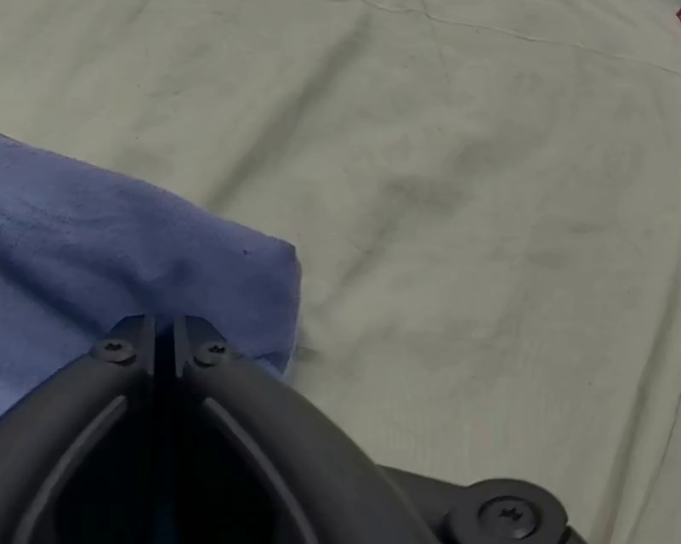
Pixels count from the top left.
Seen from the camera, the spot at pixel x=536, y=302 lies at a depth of eighteen centimetres.
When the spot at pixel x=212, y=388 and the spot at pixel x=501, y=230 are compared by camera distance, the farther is the spot at pixel x=501, y=230.
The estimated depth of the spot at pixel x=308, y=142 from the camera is nineteen centimetres.
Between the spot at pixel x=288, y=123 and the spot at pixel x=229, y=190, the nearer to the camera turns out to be the spot at pixel x=229, y=190.
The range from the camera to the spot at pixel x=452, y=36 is twenty-six centimetres.
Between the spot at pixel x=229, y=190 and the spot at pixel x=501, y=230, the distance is eleven centimetres.
